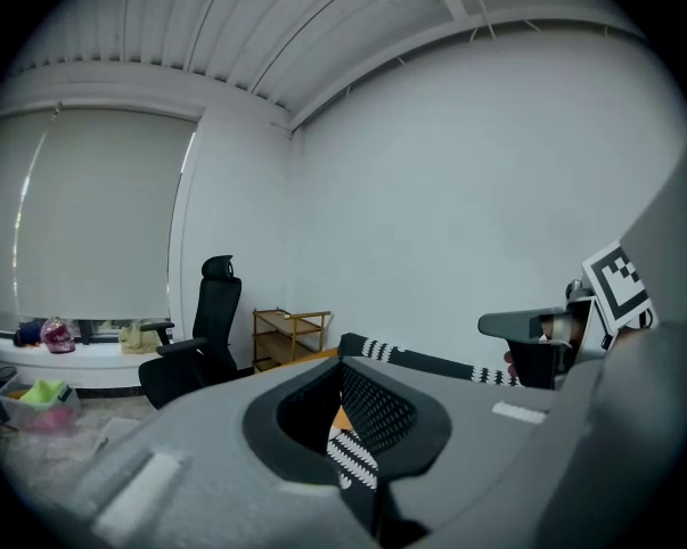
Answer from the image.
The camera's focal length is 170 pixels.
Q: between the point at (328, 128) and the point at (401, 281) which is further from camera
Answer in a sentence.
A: As for the point at (328, 128) and the point at (401, 281), the farther away is the point at (328, 128).
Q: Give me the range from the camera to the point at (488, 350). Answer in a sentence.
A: The range from the camera to the point at (488, 350) is 605 mm.
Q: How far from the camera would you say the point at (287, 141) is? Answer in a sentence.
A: From where the picture was taken, the point at (287, 141) is about 1650 mm away.
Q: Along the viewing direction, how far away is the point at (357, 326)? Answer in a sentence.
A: The distance from the camera to the point at (357, 326) is 1090 mm.
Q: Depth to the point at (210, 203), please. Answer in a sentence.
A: From the viewpoint of this photo, the point at (210, 203) is 1182 mm away.
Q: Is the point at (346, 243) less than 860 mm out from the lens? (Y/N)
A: N.
